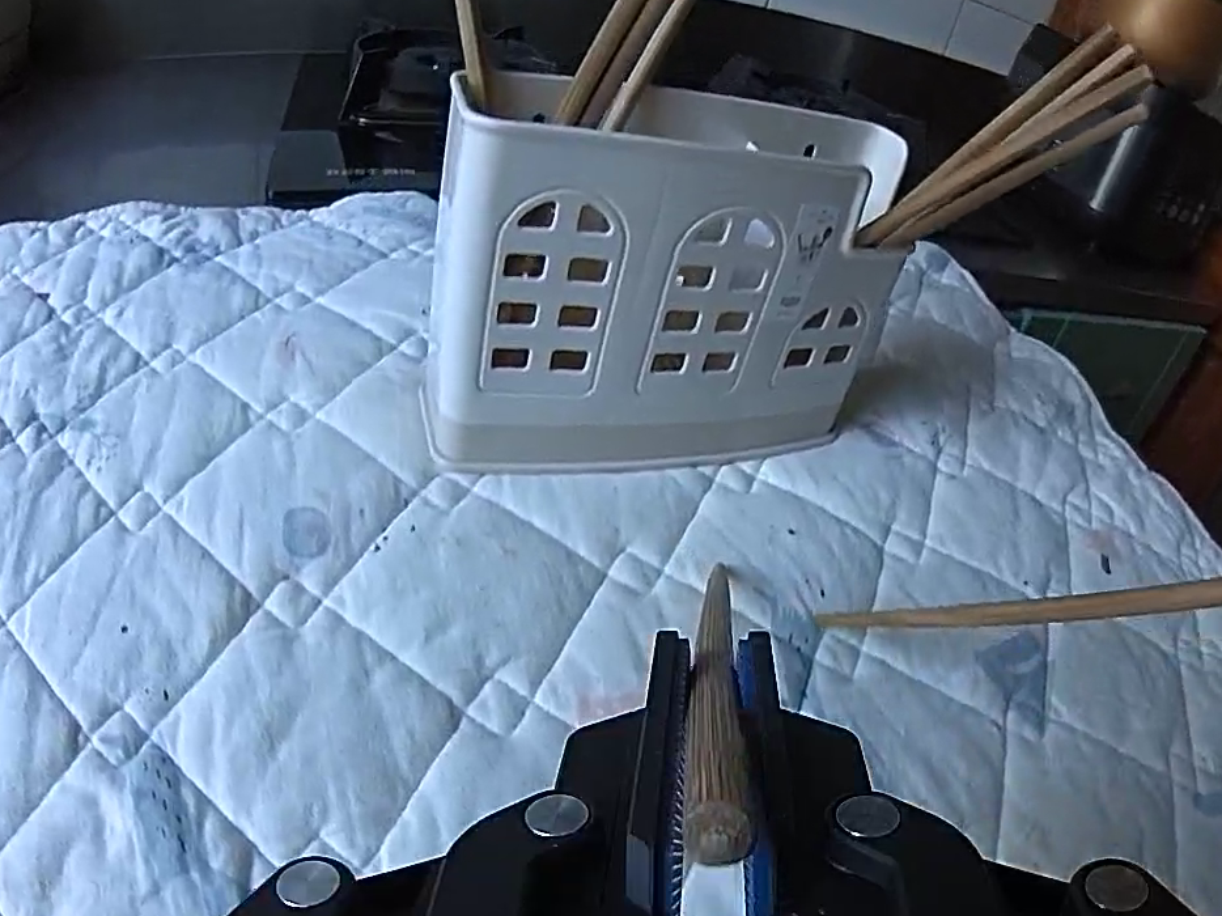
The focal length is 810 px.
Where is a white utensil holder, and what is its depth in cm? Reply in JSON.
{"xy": [653, 293], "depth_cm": 28.6}
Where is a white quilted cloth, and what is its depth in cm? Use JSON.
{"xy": [144, 613], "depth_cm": 21.4}
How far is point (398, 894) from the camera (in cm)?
7.3
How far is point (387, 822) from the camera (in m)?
0.193
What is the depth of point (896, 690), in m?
0.281
